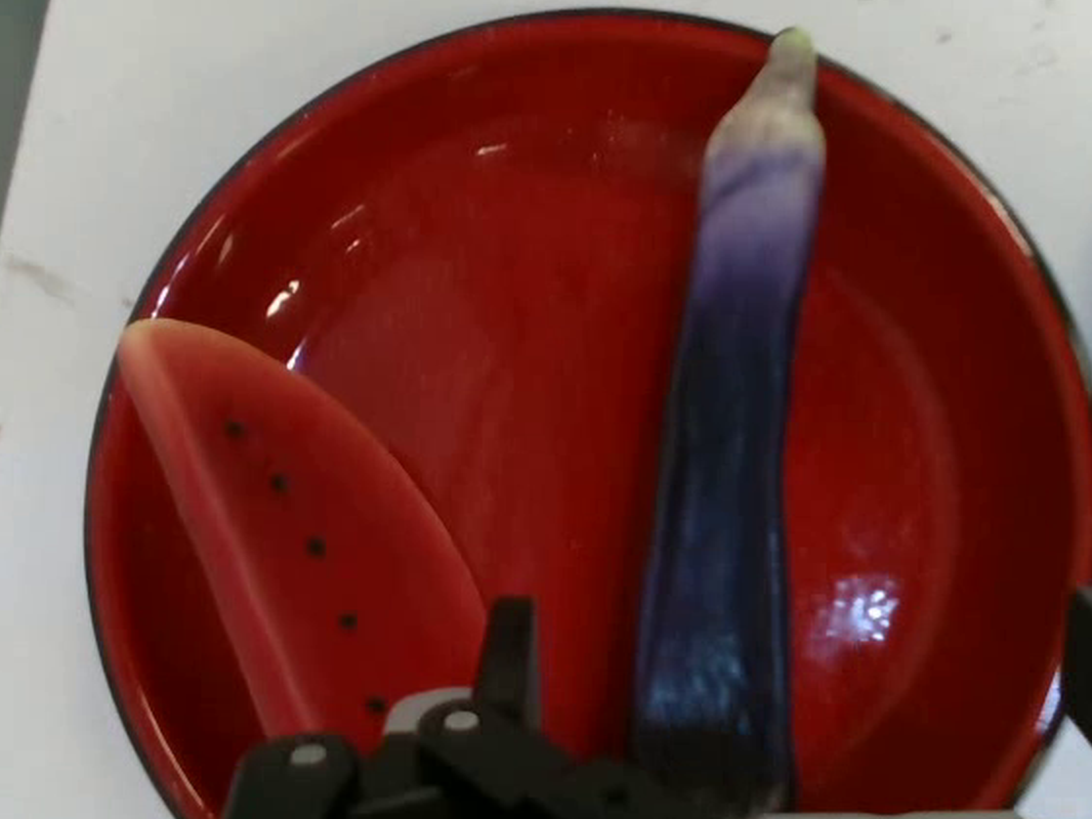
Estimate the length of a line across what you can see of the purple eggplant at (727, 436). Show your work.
True span: about 16.6 cm
Edge pixels: (710, 795), (745, 92)
Span in pixels = sqrt((745 - 710)^2 + (795 - 92)^2) = 704 px
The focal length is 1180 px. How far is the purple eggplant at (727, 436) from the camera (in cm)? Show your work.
Depth = focal length * true span / span in pixels = 1180 * 16.6 / 704 = 27.8 cm
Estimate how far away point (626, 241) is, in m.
0.33
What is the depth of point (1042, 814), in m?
0.28
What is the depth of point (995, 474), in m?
0.29
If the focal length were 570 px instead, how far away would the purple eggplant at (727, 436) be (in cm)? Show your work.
Depth = focal length * true span / span in pixels = 570 * 16.6 / 704 = 13.4 cm
